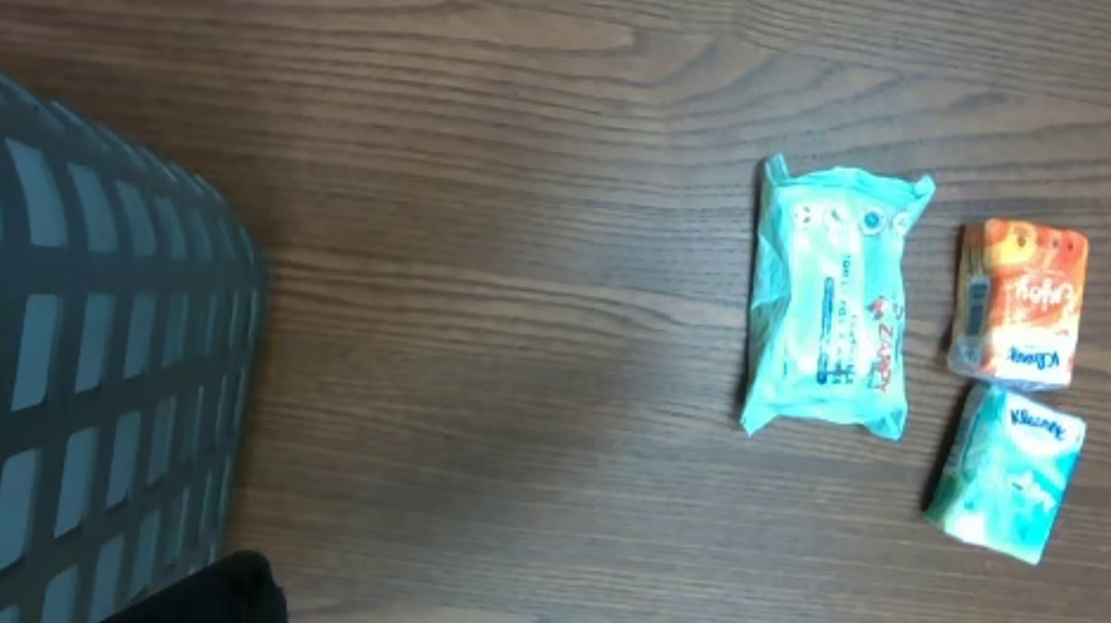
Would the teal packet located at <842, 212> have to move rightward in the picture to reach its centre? no
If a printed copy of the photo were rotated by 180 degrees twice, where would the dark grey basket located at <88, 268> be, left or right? left
